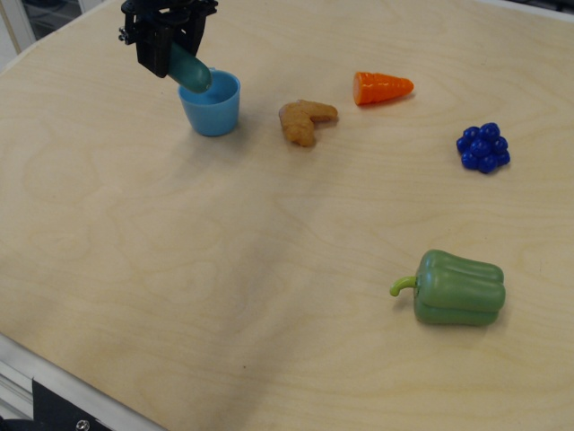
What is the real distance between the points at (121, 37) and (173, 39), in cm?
6.9
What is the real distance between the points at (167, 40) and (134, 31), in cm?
2.9
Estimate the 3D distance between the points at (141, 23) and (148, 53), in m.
0.034
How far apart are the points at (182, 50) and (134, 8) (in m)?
0.080
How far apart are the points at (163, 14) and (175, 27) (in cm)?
1.3
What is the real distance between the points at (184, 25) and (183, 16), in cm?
0.9
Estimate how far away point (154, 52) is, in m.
0.428
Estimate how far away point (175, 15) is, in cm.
43.5
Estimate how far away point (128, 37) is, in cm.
40.3
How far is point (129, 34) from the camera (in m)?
0.401
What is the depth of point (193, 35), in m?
0.454
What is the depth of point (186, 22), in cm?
44.8
